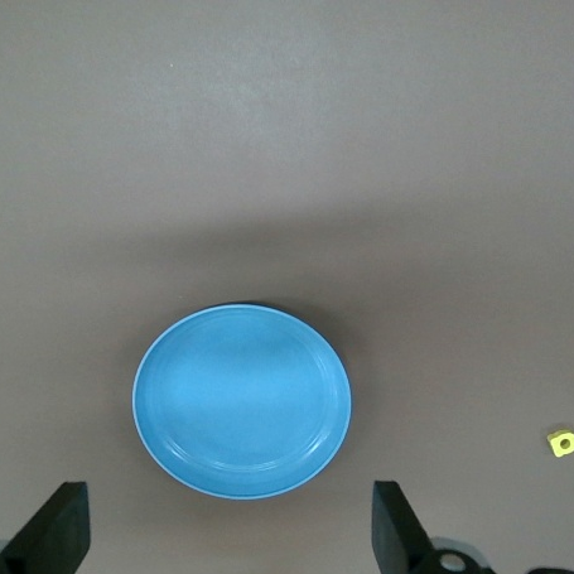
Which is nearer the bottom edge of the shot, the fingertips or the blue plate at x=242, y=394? the fingertips
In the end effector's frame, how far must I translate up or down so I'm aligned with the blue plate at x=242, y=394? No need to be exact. down 4cm
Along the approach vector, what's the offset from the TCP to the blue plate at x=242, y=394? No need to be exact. approx. 29cm
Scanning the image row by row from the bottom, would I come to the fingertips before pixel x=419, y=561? no
